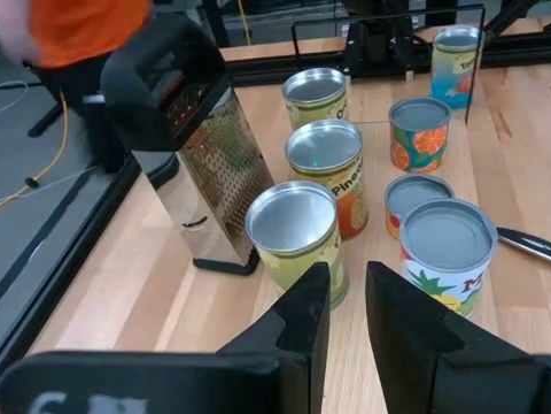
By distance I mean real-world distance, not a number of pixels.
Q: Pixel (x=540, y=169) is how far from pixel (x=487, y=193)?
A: Close to 79 mm.
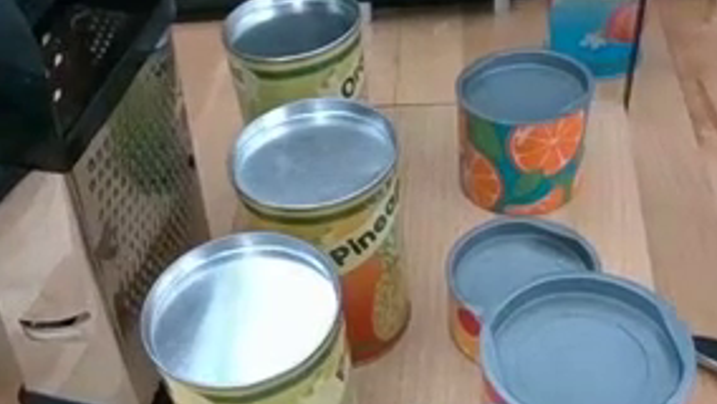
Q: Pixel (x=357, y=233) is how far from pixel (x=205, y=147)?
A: Close to 288 mm.
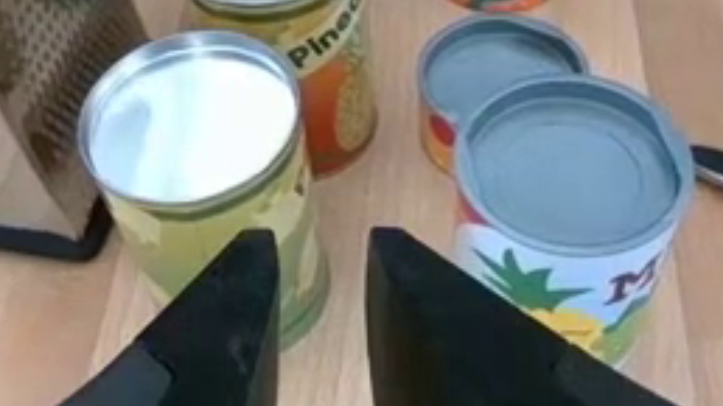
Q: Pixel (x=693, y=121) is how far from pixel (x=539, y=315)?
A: Close to 203 mm.
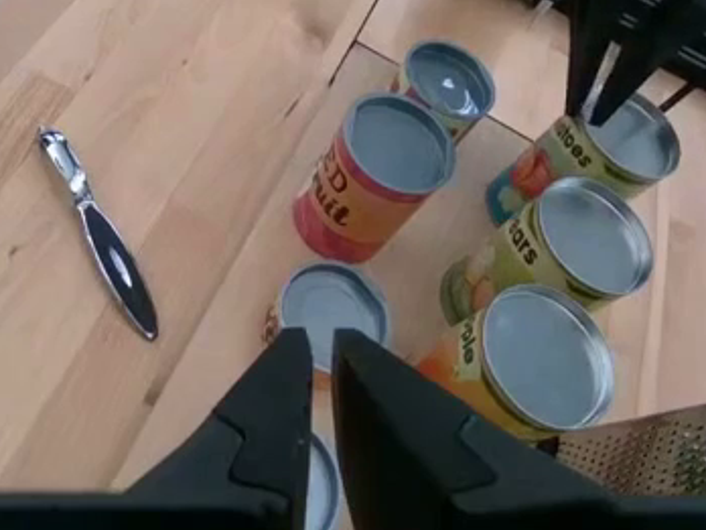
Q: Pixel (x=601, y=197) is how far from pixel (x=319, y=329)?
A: Close to 166 mm.
